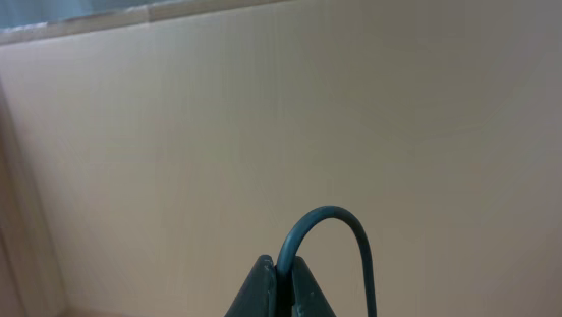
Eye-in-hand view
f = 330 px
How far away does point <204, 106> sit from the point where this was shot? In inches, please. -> 26.3
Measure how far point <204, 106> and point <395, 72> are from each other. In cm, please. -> 36.9
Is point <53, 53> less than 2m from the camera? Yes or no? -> yes
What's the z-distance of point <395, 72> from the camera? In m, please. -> 0.539
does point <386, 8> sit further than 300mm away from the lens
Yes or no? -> yes
